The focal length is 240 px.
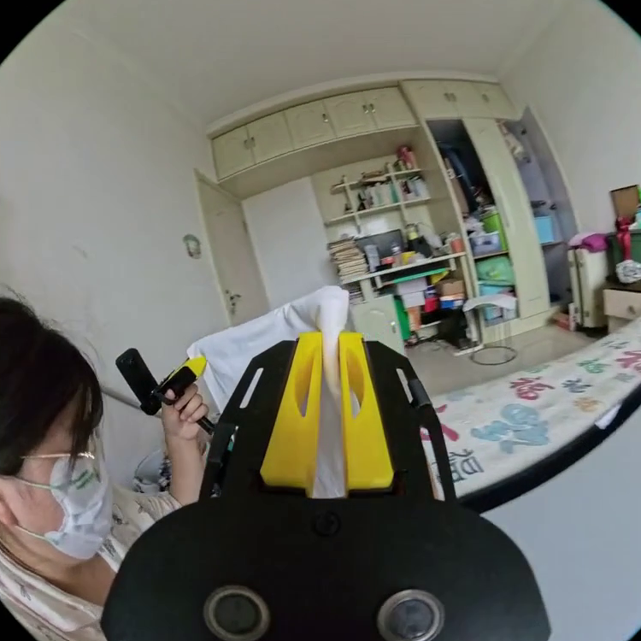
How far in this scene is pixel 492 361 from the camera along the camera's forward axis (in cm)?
200.2

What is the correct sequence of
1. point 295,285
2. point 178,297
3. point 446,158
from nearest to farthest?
point 178,297 → point 446,158 → point 295,285

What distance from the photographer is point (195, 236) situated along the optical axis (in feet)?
6.766

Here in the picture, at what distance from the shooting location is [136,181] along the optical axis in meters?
1.347

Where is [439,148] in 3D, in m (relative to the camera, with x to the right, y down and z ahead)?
(1.461, -2.189, 2.418)

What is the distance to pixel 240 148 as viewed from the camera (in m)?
2.659

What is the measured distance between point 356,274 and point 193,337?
1.791 metres

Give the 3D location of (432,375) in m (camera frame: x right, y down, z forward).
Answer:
(1.119, 0.538, 2.236)

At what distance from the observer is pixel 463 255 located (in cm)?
241.5

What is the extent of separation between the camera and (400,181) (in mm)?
2960

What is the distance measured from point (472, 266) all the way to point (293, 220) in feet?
7.934

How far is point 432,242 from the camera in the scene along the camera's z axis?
276.9 centimetres

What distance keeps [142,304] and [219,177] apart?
2.281 m

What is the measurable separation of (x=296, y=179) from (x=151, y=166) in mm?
2161

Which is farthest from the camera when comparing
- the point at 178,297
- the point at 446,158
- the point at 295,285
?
the point at 295,285

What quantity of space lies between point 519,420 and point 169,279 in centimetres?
209.3

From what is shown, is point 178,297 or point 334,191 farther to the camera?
point 334,191

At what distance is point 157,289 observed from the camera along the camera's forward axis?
148.0 centimetres

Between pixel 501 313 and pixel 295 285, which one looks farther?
pixel 295 285

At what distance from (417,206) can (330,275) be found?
1.566 meters

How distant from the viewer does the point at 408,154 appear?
2811 millimetres

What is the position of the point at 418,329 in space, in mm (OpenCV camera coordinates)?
(1233, 99, 2912)
